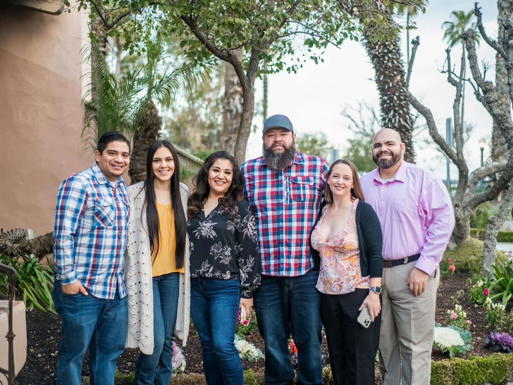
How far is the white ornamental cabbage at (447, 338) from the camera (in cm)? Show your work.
Edges: (433, 340), (463, 340)
Physical size ≈ 32.7 cm
Apparent size = 463 − 433 = 30 px
Focal length ≈ 440 px
Distance = focal length × physical size / apparent size = 440 × 32.7 / 30 = 479.6 cm
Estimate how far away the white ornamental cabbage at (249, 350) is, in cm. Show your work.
Edges: (234, 340), (257, 360)
Physical size ≈ 32.4 cm
Apparent size = √((257 − 234)² + (360 − 340)²) = 30 px
Distance = focal length × physical size / apparent size = 440 × 32.4 / 30 = 475.2 cm
